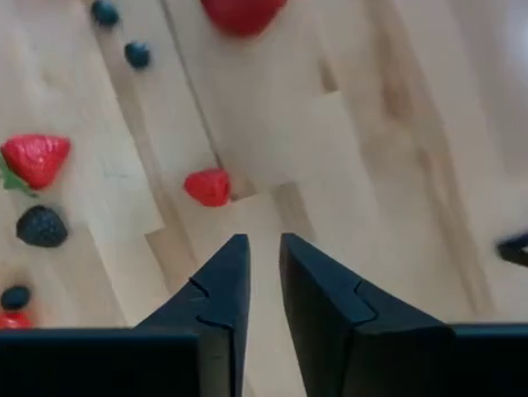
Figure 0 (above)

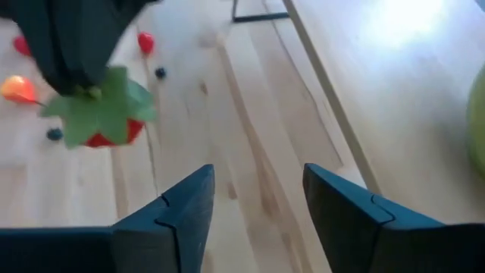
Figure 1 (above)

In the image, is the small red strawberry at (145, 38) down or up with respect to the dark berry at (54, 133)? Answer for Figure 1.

Up.

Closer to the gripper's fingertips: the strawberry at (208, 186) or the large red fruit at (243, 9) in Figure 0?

The strawberry.

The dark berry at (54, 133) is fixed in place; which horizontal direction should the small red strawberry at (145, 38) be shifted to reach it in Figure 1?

Left.

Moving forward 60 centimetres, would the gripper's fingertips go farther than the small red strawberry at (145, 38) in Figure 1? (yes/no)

Yes.

